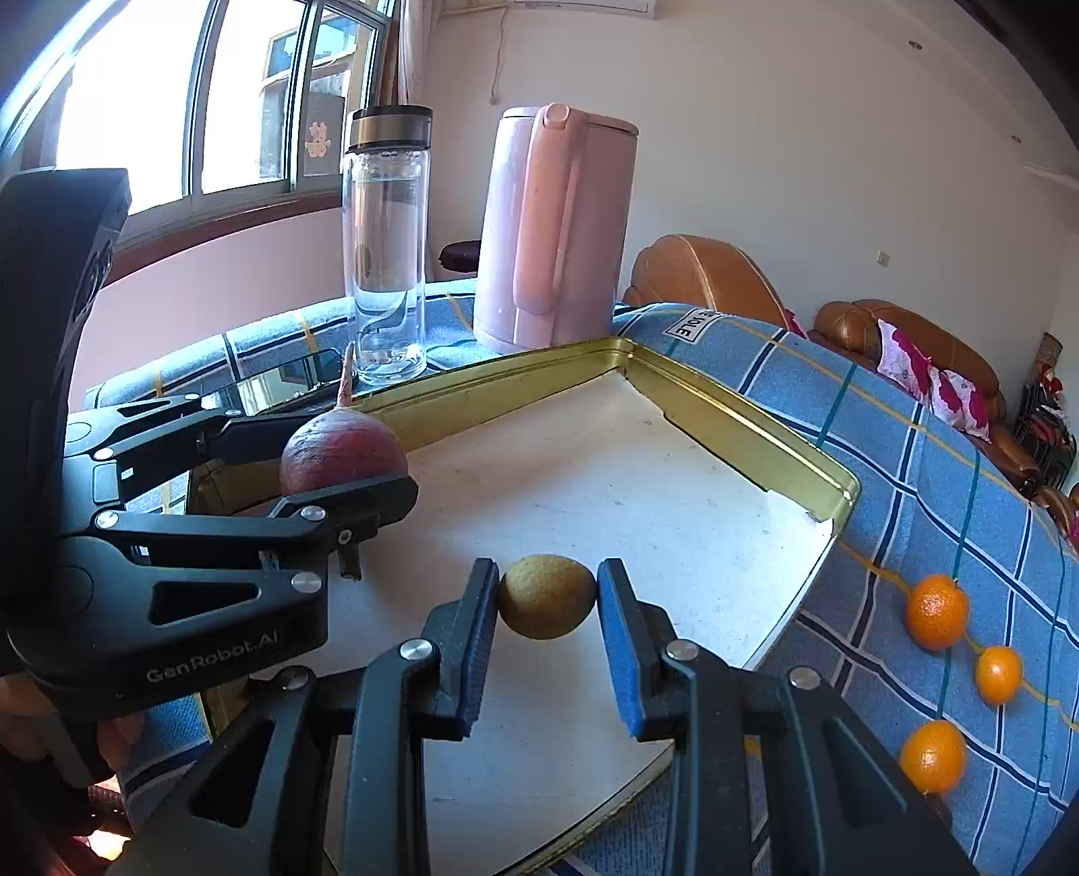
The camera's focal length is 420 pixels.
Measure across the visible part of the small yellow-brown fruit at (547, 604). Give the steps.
Physical size ≈ 2.4 cm
Edge pixels: (547, 554), (547, 639)
Apparent size = 639 − 554 = 85 px
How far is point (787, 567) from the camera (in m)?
0.18
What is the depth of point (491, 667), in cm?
13.7
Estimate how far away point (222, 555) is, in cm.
7.8
